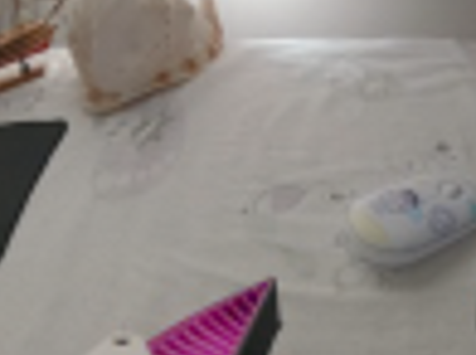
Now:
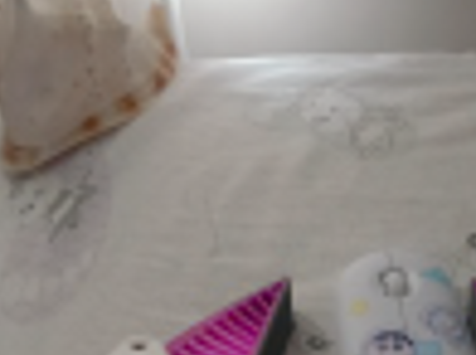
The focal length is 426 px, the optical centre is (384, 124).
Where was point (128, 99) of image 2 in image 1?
[190, 62]
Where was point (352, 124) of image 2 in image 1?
[358, 80]
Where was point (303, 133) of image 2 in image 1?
[325, 85]
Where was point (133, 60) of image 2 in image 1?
[195, 34]
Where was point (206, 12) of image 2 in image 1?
[235, 7]
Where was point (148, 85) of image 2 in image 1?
[204, 53]
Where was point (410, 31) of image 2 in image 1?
[405, 28]
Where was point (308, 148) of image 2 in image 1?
[328, 94]
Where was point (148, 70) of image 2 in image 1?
[204, 43]
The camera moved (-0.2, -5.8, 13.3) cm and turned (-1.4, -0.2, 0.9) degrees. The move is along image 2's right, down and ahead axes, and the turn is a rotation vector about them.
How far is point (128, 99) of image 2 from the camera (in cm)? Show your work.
In image 1: (190, 62)
Lens distortion: too large to triangulate
Depth by eye: about 31.9 cm
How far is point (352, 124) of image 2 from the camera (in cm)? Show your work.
In image 1: (358, 80)
Lens distortion: small
With the camera's turn undone = (358, 80) rotated by (1.4, 0.2, -0.9) degrees = (359, 70)
Disparity in y = 70 - 124 = -54 px
Pixels from centre = 70 - 124 = -54 px
Depth = (focal length * move down - pixels from centre * move ahead) / disparity = (426 * (-5.8) - (-54) * 13.3) / (-54) = (-2470.8 - (-718.2)) / (-54) = -1752.6 / (-54) = 32.5 cm
